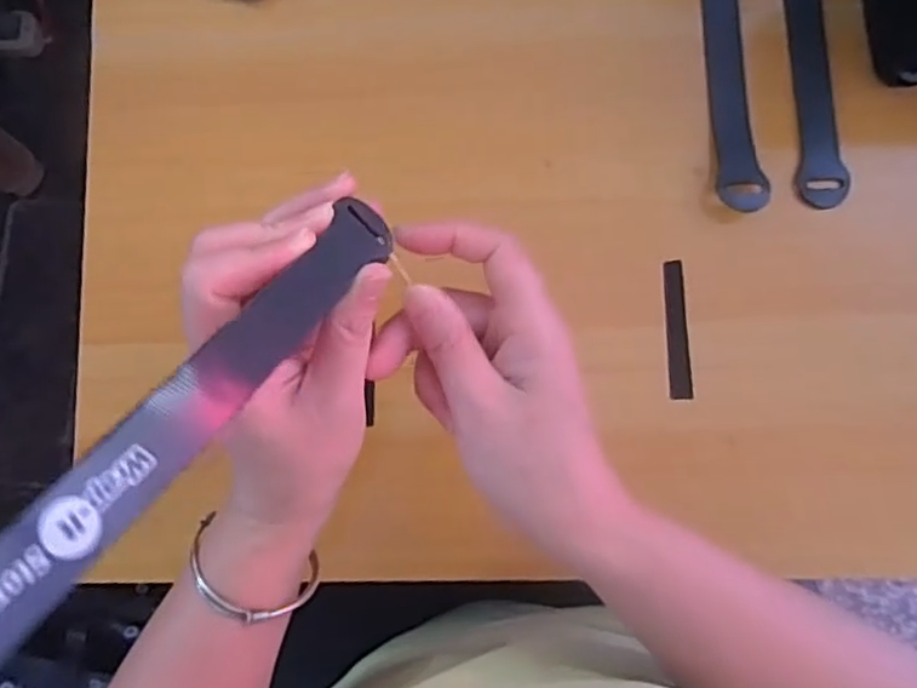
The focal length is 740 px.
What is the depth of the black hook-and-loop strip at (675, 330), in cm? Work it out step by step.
Edge pixels: (672, 259), (681, 401)
Real size ≈ 7.2 cm
Size in the image = √((681 − 672)² + (401 − 259)²) = 142 px
Depth = focal length × real size ÷ size in the image = 740 × 7.2 ÷ 142 = 37.5 cm
